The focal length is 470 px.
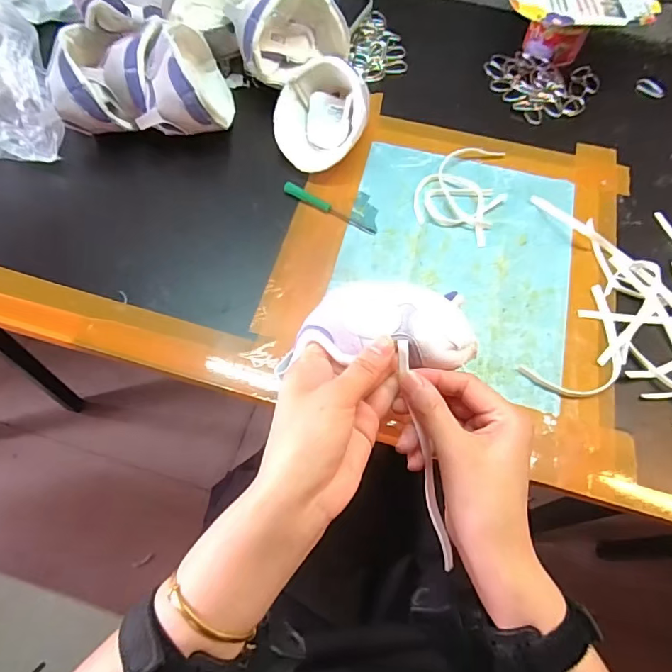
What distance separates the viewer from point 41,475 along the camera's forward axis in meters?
1.040

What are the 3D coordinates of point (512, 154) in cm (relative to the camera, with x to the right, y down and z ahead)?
(18.5, -19.0, 49.8)

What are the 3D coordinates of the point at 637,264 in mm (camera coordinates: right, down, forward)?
(264, -62, 415)

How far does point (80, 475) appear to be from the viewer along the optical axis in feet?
3.472

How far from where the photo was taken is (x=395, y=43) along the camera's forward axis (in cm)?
56.9

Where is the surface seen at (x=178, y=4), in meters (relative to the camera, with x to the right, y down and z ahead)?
(-0.169, -0.356, 0.509)

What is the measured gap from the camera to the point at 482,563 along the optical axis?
0.867 feet

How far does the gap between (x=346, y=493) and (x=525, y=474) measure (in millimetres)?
106

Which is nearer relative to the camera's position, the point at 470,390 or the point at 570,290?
the point at 470,390

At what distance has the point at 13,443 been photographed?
105.6 centimetres

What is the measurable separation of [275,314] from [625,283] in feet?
0.995

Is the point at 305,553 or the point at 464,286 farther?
the point at 464,286

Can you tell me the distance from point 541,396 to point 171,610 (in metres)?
0.292

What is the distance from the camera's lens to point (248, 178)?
48.4cm

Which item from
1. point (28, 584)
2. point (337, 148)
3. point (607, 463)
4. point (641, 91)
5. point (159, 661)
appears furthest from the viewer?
point (28, 584)

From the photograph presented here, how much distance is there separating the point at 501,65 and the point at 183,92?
369 mm

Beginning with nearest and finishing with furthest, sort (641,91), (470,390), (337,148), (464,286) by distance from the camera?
(470,390) → (464,286) → (337,148) → (641,91)

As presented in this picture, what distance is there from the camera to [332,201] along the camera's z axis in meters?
0.452

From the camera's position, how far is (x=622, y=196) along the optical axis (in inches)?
18.71

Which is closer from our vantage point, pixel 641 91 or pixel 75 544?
pixel 641 91

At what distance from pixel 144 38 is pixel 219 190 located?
0.144 m

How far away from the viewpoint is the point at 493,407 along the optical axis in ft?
0.953

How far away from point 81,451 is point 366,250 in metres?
0.946
